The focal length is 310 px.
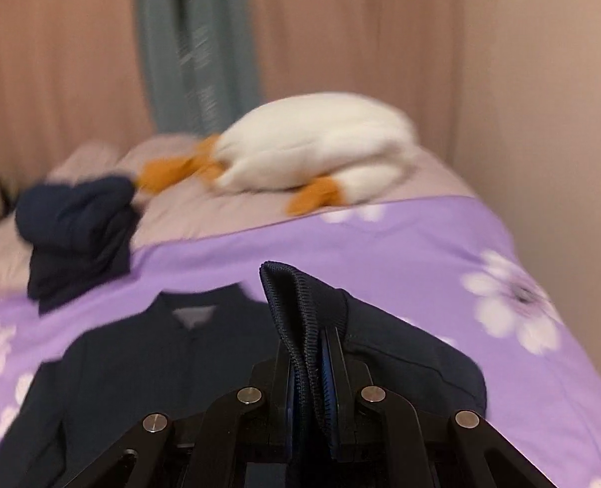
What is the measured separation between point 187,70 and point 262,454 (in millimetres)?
1298

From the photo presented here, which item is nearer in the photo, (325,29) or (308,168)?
(308,168)

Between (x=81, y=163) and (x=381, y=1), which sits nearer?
(x=381, y=1)

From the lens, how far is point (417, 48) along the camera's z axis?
1022mm

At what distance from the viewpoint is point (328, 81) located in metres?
1.115

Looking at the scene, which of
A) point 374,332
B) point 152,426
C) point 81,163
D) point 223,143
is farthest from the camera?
point 81,163

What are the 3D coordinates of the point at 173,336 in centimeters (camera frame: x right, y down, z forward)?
(-20.4, 14.6, 44.8)

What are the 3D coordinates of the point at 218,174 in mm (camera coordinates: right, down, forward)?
(-206, -175, 741)

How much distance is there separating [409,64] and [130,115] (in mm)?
1180

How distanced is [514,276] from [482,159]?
31.96 inches

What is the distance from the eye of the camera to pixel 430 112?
3.979ft

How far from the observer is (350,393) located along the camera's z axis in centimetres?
7.7

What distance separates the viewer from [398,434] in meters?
0.058

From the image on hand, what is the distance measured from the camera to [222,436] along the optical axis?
59 mm

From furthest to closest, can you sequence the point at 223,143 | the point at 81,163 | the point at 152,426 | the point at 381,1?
the point at 81,163, the point at 381,1, the point at 223,143, the point at 152,426

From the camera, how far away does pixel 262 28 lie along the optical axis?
950 millimetres

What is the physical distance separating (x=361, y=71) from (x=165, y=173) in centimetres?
84.8

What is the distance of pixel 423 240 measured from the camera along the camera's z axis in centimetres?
58.2

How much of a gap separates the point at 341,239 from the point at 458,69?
108.0cm

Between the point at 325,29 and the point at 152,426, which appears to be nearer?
the point at 152,426

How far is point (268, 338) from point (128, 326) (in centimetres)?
25.4

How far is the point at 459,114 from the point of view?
1.166 m

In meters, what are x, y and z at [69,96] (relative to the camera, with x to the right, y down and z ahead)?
(-1.011, -0.655, 0.946)
